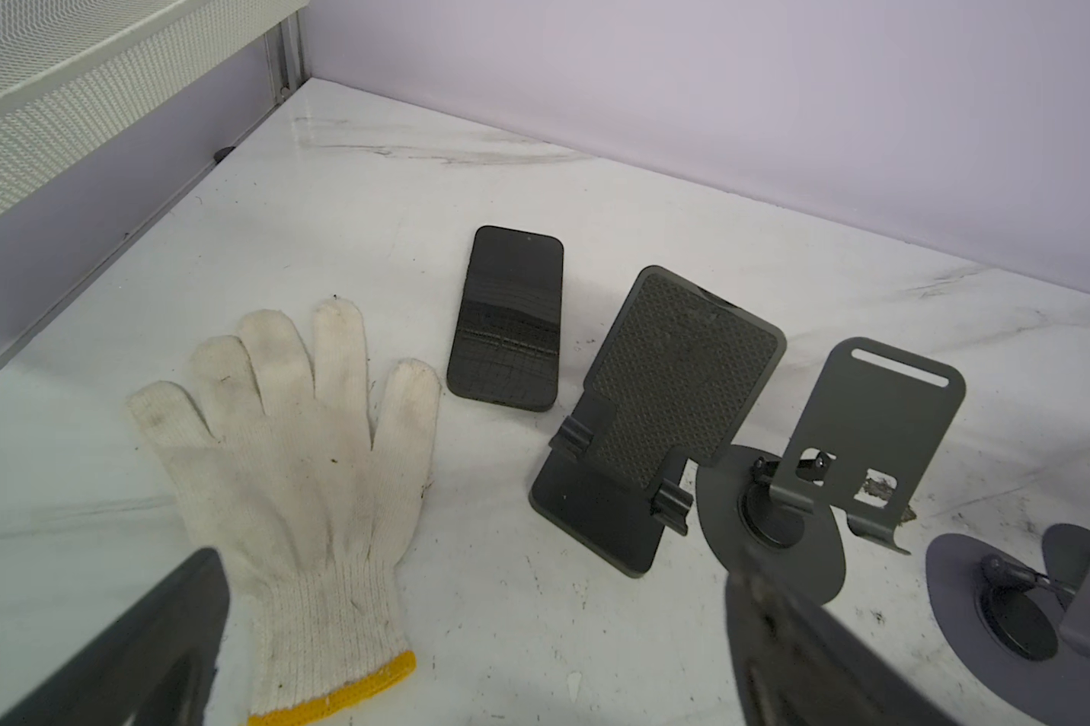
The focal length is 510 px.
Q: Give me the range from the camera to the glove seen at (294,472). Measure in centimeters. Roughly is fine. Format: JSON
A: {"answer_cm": 27}
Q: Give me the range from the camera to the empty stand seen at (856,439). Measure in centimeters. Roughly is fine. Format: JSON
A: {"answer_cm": 24}
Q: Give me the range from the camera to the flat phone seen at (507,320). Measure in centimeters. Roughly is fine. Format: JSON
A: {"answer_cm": 37}
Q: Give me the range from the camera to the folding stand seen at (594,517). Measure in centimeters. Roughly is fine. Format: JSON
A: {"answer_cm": 28}
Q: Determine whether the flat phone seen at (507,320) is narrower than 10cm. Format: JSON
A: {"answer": true}
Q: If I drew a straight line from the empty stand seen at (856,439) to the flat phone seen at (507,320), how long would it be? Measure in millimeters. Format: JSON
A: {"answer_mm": 206}
